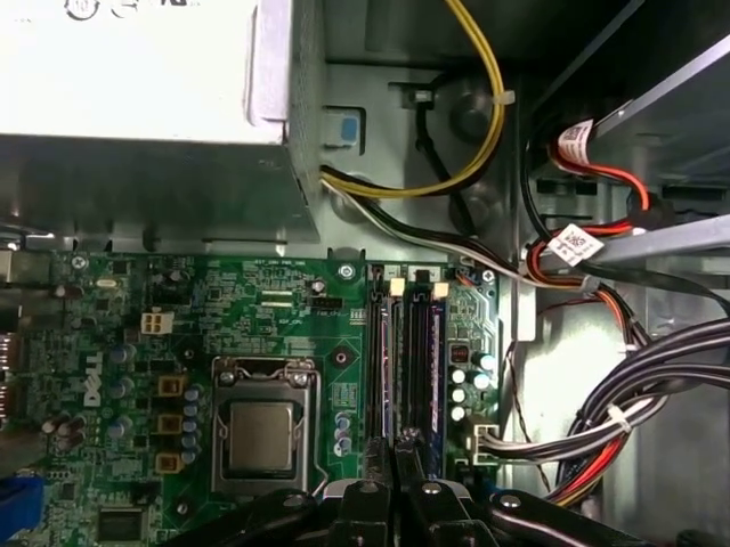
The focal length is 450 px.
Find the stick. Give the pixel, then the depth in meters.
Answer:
(436, 362), 0.214 meters

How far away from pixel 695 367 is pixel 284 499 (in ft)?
0.511

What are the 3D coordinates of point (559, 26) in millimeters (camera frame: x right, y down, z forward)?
(88, -114, 201)

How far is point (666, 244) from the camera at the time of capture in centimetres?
12.9

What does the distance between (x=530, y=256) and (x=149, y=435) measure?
7.99 inches

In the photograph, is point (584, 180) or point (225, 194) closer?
point (225, 194)

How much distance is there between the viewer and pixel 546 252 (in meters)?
0.207

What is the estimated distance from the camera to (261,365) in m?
0.223

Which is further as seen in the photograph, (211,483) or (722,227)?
(211,483)

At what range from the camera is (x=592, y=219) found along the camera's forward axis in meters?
0.242

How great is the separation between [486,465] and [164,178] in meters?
0.187

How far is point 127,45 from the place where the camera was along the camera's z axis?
87 millimetres

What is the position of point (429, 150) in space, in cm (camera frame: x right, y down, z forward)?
(3.6, -6.9, 24.4)

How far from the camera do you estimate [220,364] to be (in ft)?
0.723

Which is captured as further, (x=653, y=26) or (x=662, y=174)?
(x=662, y=174)

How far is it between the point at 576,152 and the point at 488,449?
0.132m

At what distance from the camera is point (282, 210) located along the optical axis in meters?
0.154

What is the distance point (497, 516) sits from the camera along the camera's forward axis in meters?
0.095
